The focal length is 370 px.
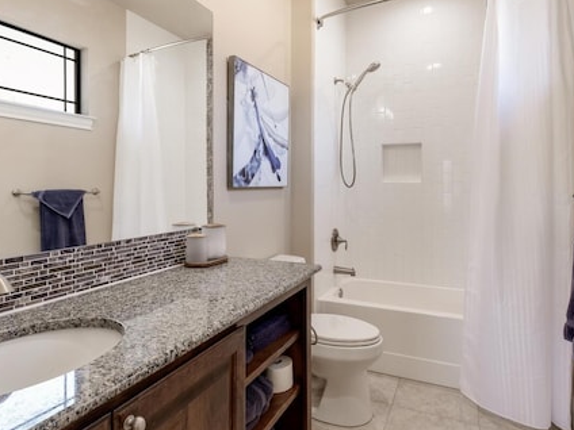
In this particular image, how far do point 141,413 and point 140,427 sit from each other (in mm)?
28

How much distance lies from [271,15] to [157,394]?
6.97 feet

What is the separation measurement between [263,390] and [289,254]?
116cm

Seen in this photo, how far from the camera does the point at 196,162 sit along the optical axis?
1667 millimetres

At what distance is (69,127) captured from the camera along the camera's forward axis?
1.11 m

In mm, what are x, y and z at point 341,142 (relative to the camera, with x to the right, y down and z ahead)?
(452, -607, 2993)

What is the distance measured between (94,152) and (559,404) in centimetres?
240

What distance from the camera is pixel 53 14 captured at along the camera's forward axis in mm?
1053

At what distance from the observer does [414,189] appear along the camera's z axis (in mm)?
2940

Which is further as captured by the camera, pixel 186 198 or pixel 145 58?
pixel 186 198

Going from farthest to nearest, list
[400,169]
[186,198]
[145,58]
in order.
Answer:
1. [400,169]
2. [186,198]
3. [145,58]

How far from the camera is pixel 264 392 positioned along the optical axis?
4.50ft

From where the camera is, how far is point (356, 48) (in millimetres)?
3038

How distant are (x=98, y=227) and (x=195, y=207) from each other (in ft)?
1.65

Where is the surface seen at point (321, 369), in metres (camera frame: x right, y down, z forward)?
(0.18, 0.80, 1.97)

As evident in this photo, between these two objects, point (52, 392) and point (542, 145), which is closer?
point (52, 392)

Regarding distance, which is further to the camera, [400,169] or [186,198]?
[400,169]

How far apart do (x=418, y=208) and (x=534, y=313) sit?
120cm

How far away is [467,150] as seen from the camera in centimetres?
275

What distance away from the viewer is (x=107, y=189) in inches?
49.1

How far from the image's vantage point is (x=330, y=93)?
110 inches

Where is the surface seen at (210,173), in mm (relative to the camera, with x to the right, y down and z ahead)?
(-361, -200, 1712)

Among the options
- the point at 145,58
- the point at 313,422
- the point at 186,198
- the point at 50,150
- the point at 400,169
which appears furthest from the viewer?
the point at 400,169
